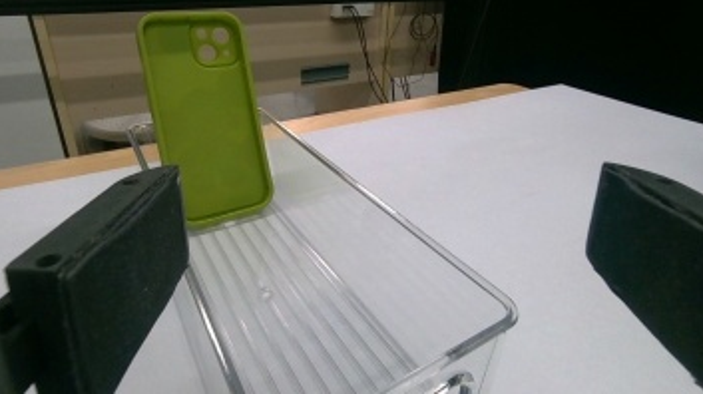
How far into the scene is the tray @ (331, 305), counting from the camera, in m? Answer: 0.250 metres.
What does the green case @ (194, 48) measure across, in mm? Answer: 76 millimetres.
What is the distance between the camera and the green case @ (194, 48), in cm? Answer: 32.1 centimetres.
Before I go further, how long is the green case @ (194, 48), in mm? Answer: 154 millimetres.
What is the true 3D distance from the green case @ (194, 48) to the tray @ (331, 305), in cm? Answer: 20.9 centimetres.
